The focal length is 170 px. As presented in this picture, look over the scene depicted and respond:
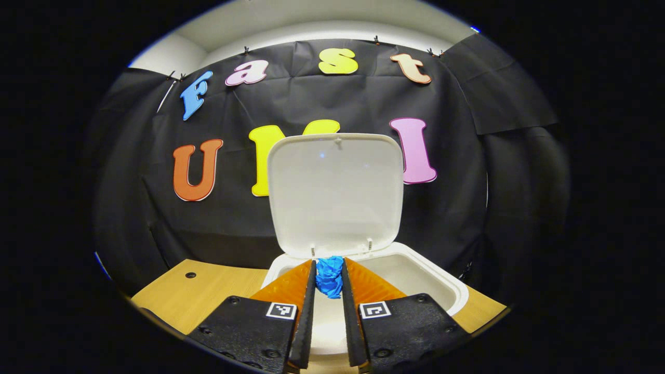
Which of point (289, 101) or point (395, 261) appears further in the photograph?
point (289, 101)

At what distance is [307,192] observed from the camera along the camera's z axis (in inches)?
8.34

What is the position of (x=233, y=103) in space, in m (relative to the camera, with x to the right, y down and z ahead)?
(-0.433, -0.445, 0.546)

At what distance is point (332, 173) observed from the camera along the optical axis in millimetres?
210

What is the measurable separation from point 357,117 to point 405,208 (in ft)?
1.46

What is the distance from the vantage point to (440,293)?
0.14 metres

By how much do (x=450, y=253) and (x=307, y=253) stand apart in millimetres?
696

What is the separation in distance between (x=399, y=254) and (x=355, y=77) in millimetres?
809

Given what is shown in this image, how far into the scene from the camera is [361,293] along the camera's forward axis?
0.08 m

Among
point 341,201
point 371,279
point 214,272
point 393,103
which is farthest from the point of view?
point 393,103

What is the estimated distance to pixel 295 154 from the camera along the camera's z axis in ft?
0.66

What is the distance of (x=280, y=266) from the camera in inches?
7.96

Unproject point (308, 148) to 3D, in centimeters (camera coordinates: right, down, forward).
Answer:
(-2.7, -6.1, 20.0)

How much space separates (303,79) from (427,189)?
0.76 m

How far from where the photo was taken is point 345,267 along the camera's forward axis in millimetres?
125

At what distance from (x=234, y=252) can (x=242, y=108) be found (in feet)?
2.21

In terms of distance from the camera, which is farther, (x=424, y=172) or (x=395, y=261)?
(x=424, y=172)

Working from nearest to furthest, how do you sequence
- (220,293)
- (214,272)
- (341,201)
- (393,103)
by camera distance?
(341,201) → (220,293) → (214,272) → (393,103)

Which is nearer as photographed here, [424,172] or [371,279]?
[371,279]

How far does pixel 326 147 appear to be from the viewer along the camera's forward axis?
0.20m

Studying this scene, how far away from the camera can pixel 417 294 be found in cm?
6.3

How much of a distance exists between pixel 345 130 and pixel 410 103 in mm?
348

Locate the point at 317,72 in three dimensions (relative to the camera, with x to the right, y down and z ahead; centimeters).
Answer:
(-5.9, -63.0, 58.6)
